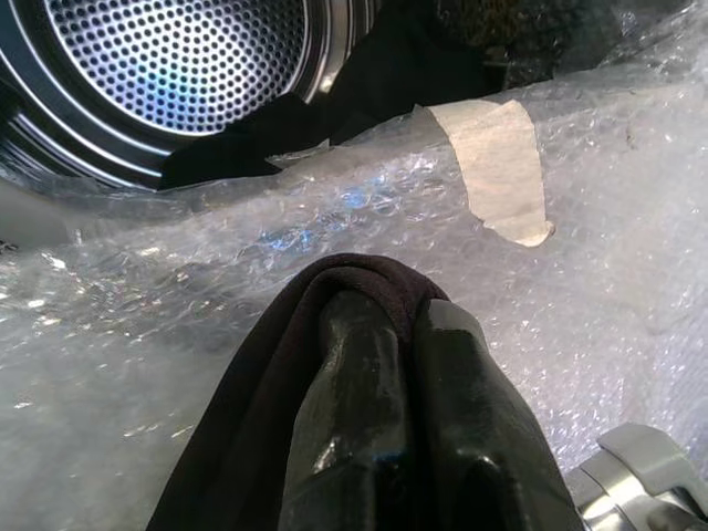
What's the camera's distance to the perforated steel drum near (177, 56) (inches)? Use a full sentence. Relative to the camera, the perforated steel drum near (177, 56) sits at a depth of 25.1 inches.
Work out how far the bubble wrap sheet near (277, 245) is from point (138, 102). [inches] Use a full sentence. The direct distance between the bubble wrap sheet near (277, 245) and point (138, 102) works out to 23.9 inches.
From this vantage point, how far off is the bubble wrap sheet near (277, 245) (inches)? Use a full sentence. Measured from the camera, the bubble wrap sheet near (277, 245) is 5.6 inches away.
